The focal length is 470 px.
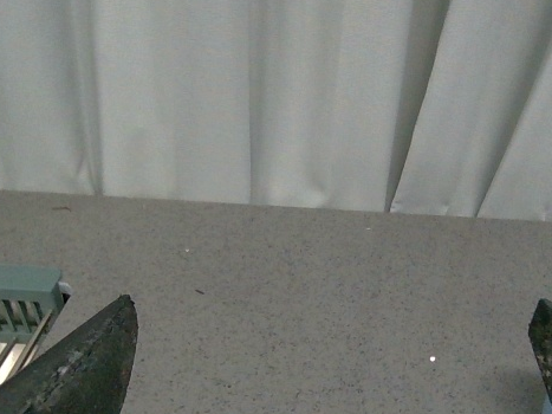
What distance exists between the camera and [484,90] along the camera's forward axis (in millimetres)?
579

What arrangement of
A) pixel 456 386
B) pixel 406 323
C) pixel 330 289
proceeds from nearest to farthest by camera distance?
pixel 456 386 < pixel 406 323 < pixel 330 289

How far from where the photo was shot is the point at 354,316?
486 millimetres

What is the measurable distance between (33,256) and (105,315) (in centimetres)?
53.4

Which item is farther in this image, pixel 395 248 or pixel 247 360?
pixel 395 248

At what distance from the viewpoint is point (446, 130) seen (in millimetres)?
593

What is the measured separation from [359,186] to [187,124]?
0.24m

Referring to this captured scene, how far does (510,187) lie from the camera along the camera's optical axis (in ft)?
2.09

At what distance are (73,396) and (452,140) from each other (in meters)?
0.60

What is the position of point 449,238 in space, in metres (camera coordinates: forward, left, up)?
(0.618, -0.230, -0.042)

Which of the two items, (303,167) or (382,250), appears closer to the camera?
(382,250)

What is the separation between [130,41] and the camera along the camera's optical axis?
57.2 cm

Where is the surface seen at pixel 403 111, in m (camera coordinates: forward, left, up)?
(0.599, -0.162, 0.120)

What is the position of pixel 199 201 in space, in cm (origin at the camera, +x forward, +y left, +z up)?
(66.8, 10.8, 0.7)

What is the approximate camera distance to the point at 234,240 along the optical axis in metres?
0.59

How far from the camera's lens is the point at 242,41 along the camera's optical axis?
1.838 feet

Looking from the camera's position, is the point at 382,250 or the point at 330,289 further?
the point at 382,250

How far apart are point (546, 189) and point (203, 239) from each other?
465mm

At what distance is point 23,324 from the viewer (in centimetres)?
48.6

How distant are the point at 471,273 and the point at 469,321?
8.5 centimetres

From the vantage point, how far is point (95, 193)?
69.6 centimetres

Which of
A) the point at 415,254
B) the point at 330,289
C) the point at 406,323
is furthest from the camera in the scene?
the point at 415,254

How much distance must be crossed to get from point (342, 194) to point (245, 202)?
0.14 meters
